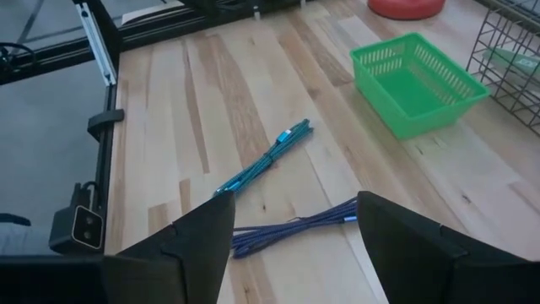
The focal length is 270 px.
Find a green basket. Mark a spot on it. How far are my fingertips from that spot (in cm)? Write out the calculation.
Where the fingertips would meet: at (297, 200), depth ≈ 10.9 cm
Green basket: at (418, 89), depth ≈ 41.6 cm
Ahead = object depth − fingertip depth = 41.6 − 10.9 = 30.7 cm
Right of the fingertips ≈ 21.7 cm
Down from the fingertips ≈ -11.8 cm
Straight-line distance = √(ahead² + right² + down²) = √(30.7² + 21.7² + (-11.8)²) = 39.4 cm
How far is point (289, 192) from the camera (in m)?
0.341
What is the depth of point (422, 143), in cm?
36.2
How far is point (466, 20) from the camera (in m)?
0.511
